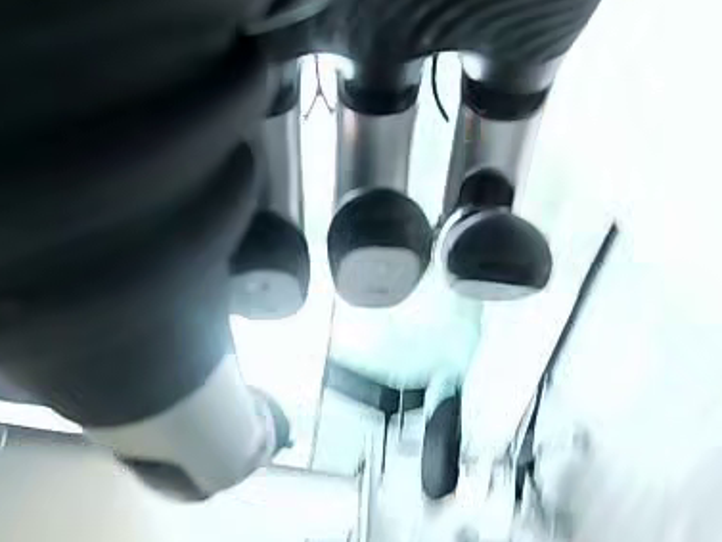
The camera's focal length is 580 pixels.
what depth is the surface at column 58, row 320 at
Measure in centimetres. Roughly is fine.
6 centimetres or so.
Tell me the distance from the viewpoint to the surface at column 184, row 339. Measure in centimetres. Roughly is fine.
Somewhere near 8 centimetres.
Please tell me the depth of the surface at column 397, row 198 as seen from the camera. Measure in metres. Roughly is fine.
Somewhere near 0.14 metres.
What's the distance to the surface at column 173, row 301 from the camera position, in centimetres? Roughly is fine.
It's roughly 7 centimetres from the lens.
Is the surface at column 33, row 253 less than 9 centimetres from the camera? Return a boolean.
true
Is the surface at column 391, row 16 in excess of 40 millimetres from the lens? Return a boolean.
true
